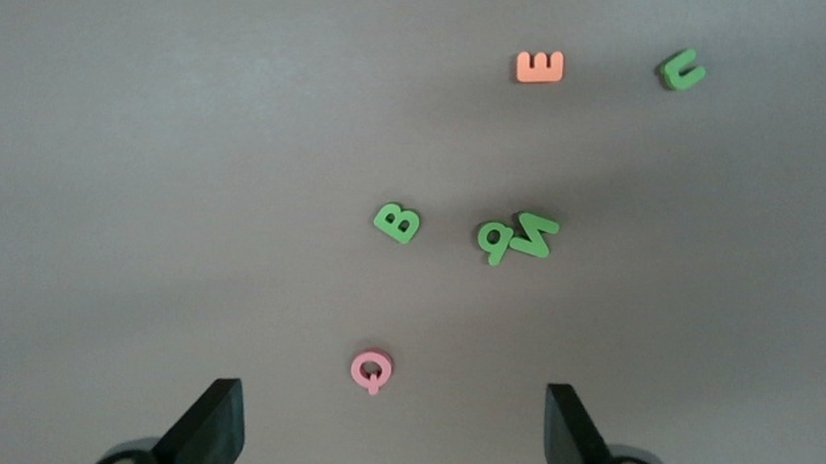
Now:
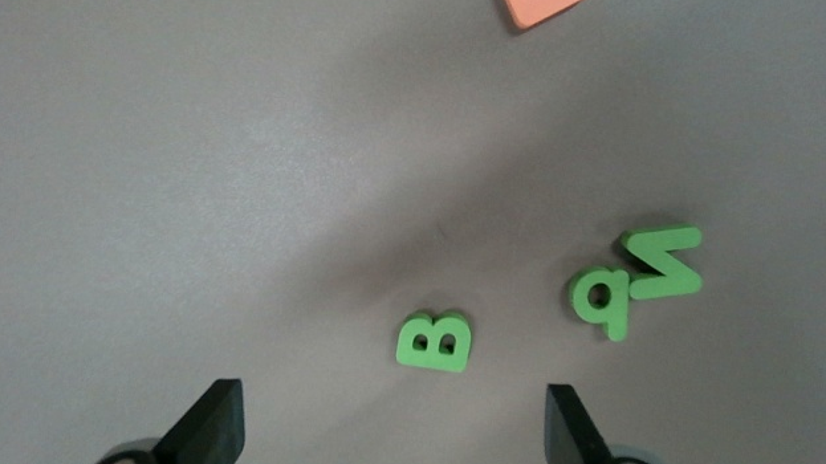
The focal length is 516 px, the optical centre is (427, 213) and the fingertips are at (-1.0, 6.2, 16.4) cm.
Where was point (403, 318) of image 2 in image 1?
[386, 202]
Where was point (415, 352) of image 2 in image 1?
[385, 222]
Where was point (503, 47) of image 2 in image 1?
[504, 85]
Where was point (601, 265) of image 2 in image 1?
[501, 222]
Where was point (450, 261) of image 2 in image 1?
[424, 183]
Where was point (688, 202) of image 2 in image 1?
[561, 209]
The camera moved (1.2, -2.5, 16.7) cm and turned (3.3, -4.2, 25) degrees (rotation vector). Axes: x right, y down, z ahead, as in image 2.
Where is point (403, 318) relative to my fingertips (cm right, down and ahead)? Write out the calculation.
Same point in image 1: (386, 202)
Lens distortion: small
With the camera's turn undone = (386, 202) rotated by (-3.3, 4.2, -25) degrees = (428, 241)
Parallax in y = 241 - 318 = -77 px
Pixels from centre = 241 - 213 = 28 px
Depth = (focal length * move down - pixels from centre * move ahead) / parallax = (516 * (-2.5) - 28 * 16.7) / (-77) = (-1290 - 467.6) / (-77) = -1757.6 / (-77) = 22.8 cm
Right of the camera = (x - centre x) * depth / focal length = (403 - 427) * 22.8 / 516 = -1.1 cm
Down from the camera = (y - centre y) * depth / focal length = (318 - 213) * 22.8 / 516 = 4.6 cm
Offset = (right, down, depth) - fingertips = (-1.1, 4.6, 22.8) - (-1.0, 6.2, 16.4) = (-0.1, -1.6, 6.4) cm
Is that point where the fingertips would close? no
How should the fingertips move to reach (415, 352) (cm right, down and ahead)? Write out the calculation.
Same point in image 1: (385, 222)
Lens distortion: small
With the camera's turn undone = (385, 222) rotated by (-3.3, 4.2, -25) degrees = (436, 260)
Parallax in y = 260 - 352 = -92 px
Pixels from centre = 260 - 213 = 47 px
Depth = (focal length * move down - pixels from centre * move ahead) / parallax = (516 * (-2.5) - 47 * 16.7) / (-92) = (-1290 - 784.9) / (-92) = -2074.9 / (-92) = 22.6 cm
Right of the camera = (x - centre x) * depth / focal length = (415 - 427) * 22.6 / 516 = -0.5 cm
Down from the camera = (y - centre y) * depth / focal length = (352 - 213) * 22.6 / 516 = 6.1 cm
Offset = (right, down, depth) - fingertips = (-0.5, 6.1, 22.6) - (-1.0, 6.2, 16.4) = (0.5, -0.1, 6.2) cm
Is that point where the fingertips would close? no
